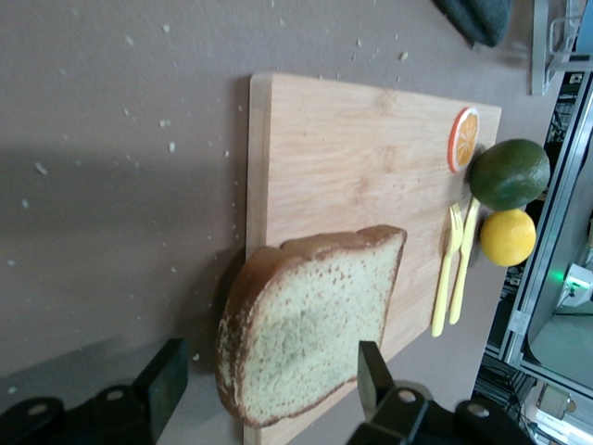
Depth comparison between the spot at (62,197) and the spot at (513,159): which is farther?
spot at (513,159)
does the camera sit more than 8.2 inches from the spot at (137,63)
No
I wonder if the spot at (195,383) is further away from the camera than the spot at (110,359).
Yes
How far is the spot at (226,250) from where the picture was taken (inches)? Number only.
7.4
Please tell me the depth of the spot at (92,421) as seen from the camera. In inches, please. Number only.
4.0
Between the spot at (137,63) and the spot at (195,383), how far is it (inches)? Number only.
6.4
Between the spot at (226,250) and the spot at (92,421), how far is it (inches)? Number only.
3.9
